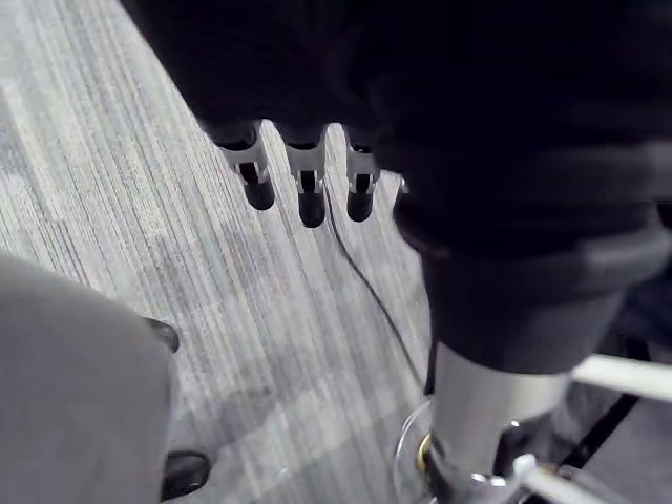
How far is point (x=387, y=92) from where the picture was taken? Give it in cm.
Roughly 7.1 centimeters.
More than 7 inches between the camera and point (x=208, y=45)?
No.
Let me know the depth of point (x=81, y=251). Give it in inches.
Around 18.0 inches.
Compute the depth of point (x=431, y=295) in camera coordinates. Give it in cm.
The camera is 10.4 centimeters from point (x=431, y=295).
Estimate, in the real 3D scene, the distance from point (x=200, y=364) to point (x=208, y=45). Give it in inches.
Estimated: 21.7 inches.
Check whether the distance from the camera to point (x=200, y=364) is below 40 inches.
Yes.
